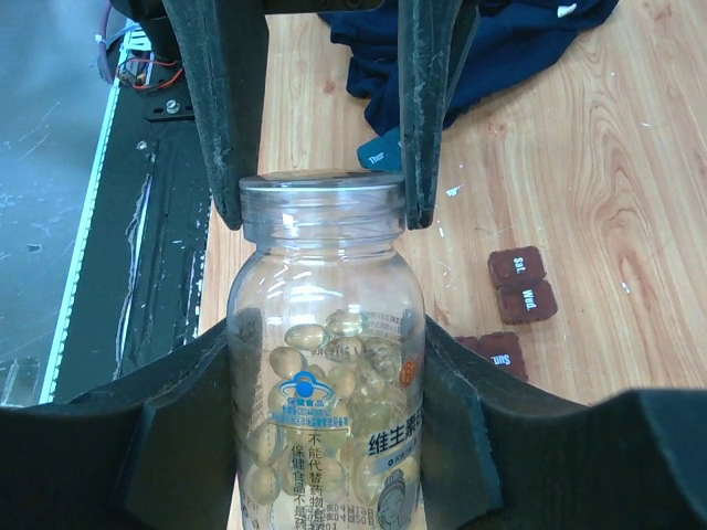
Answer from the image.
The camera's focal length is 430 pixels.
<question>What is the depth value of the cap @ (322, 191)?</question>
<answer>8.5 cm</answer>
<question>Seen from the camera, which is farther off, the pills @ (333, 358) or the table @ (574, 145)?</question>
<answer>the table</answer>
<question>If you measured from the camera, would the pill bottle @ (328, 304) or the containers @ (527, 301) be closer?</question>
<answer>the pill bottle</answer>
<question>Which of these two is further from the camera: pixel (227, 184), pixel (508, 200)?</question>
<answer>pixel (508, 200)</answer>
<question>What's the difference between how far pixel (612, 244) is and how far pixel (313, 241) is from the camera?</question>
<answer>26.7 cm</answer>
